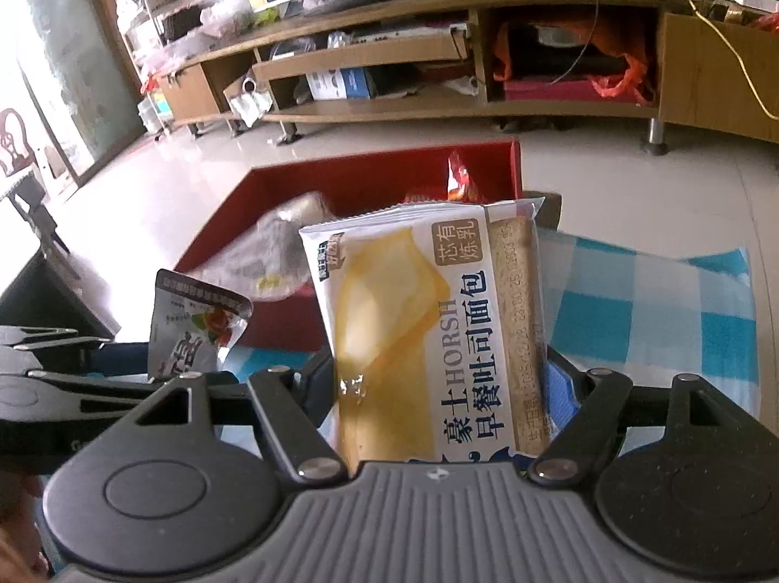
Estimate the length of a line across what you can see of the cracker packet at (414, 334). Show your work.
Real span ≈ 7.0 cm
Opposite edges: (329, 341), (541, 325)
Span in pixels = √((541 − 329)² + (341 − 325)²) = 213 px
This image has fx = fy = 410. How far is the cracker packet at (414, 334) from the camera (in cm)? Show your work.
Distance from the camera = focal length × real span ÷ span in pixels = 410 × 7.0 ÷ 213 = 13.5 cm
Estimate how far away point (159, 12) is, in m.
1.310
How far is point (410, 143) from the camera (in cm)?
108.2
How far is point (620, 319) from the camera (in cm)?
27.2
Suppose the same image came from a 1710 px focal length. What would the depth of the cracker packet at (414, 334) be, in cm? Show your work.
Distance from the camera = focal length × real span ÷ span in pixels = 1710 × 7.0 ÷ 213 = 56.2 cm
